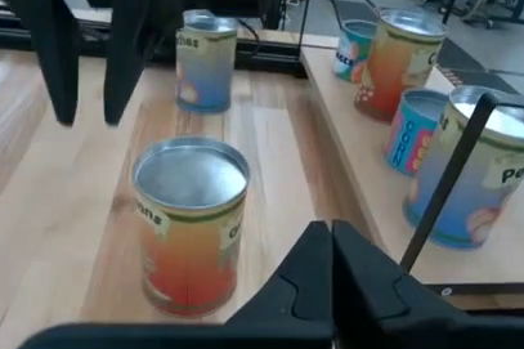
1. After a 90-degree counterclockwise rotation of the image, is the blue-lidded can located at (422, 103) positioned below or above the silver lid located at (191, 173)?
Above
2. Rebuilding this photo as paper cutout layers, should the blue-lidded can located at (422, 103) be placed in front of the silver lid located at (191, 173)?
No
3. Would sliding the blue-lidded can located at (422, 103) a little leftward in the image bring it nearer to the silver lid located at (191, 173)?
Yes
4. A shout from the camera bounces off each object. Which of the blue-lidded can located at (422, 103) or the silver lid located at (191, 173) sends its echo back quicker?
The silver lid
